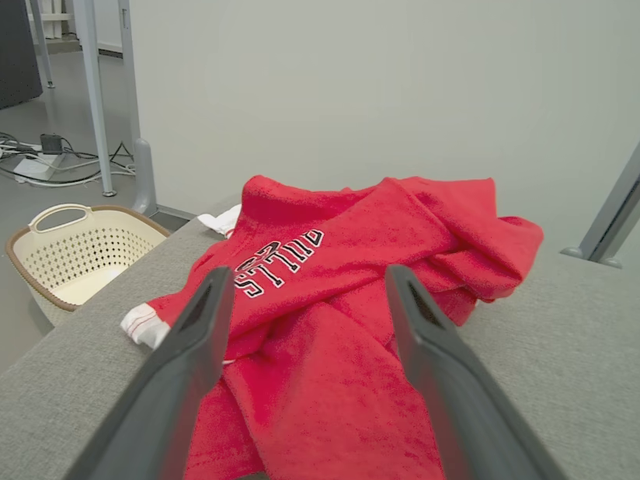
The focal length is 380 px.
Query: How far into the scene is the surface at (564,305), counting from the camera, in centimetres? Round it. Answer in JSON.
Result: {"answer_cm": 32}
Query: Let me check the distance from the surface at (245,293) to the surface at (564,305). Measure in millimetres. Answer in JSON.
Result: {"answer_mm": 278}
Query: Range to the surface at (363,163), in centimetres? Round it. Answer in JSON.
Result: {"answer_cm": 76}
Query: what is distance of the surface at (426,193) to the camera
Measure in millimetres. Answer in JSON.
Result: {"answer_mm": 229}
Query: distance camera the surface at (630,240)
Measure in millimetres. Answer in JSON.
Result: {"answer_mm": 687}
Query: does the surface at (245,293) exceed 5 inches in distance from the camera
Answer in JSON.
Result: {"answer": true}
